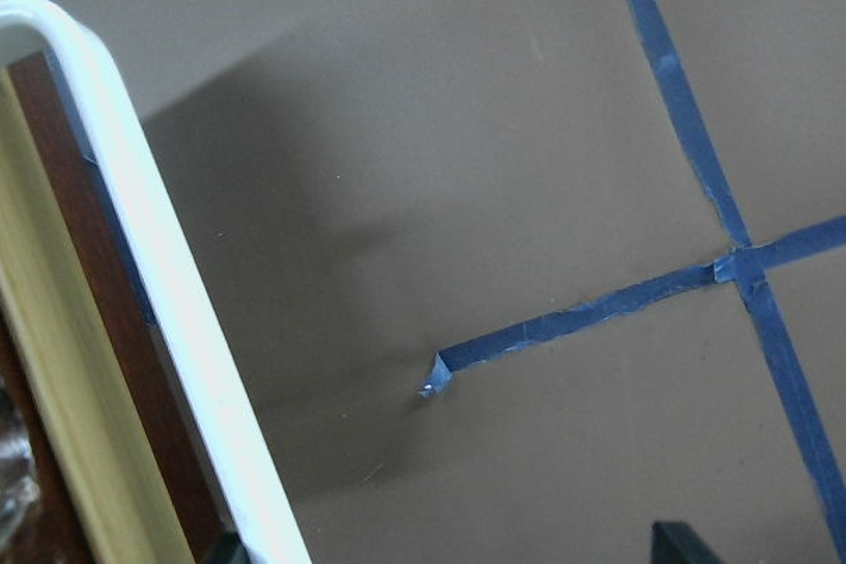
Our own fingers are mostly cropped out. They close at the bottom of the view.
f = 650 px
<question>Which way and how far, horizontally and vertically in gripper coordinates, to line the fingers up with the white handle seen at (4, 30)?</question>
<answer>4.4 inches to the left, 5.0 inches up</answer>
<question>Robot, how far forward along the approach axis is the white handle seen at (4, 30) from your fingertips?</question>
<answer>around 0.5 inches</answer>
